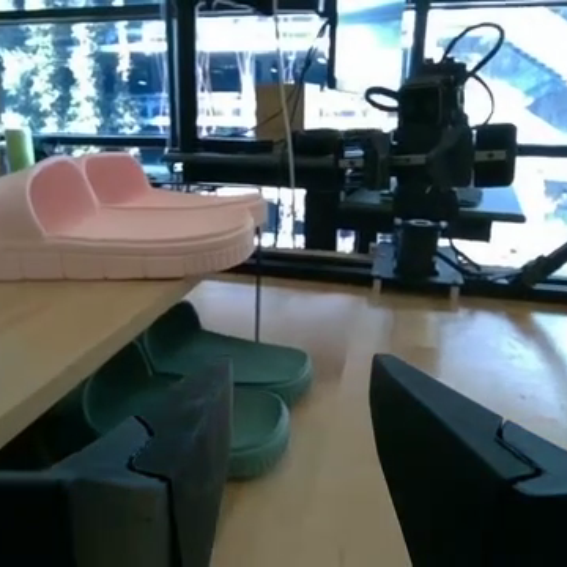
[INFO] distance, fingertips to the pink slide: 24.2 cm
